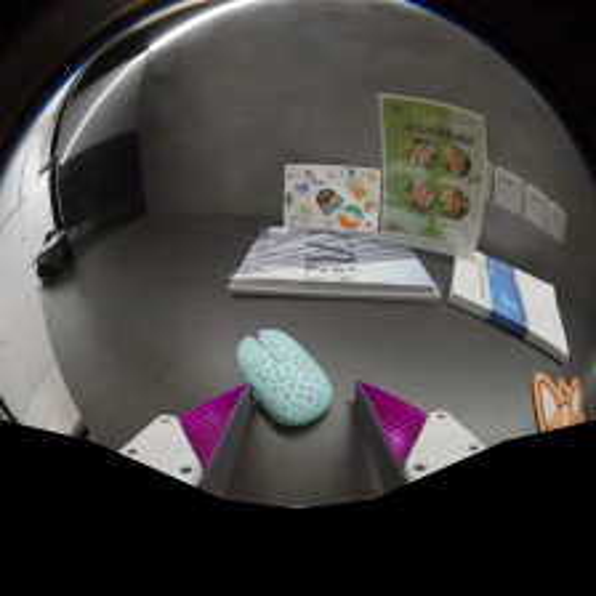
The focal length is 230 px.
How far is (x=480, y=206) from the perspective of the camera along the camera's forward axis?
30.9 centimetres

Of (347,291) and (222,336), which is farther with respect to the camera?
(347,291)

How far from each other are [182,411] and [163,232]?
0.565 meters

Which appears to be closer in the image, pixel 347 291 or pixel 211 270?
pixel 347 291

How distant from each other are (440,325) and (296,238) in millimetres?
303

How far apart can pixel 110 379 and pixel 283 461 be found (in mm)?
217

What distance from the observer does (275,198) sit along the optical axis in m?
0.566

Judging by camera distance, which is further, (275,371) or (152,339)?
(152,339)

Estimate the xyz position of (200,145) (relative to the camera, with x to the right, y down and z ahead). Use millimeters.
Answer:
(-294, -459, 543)

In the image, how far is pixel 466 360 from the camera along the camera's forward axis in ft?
0.692

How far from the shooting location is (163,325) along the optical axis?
270 mm

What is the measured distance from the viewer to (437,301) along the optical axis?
0.297 meters

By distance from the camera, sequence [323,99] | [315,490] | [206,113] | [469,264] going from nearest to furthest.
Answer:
[315,490]
[469,264]
[323,99]
[206,113]

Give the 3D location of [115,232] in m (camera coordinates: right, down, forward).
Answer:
(-0.711, -0.251, 0.664)

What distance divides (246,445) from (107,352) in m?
0.227

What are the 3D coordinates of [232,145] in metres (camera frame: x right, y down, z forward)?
(-0.178, -0.414, 0.515)

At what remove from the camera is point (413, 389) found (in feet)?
0.632

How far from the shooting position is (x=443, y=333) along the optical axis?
24.9cm

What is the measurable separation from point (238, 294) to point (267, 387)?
18.4cm

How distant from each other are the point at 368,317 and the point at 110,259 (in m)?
0.632

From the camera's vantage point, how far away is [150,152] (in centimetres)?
61.4

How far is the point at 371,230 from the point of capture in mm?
479

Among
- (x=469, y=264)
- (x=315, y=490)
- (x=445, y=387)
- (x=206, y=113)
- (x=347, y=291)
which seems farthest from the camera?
(x=206, y=113)
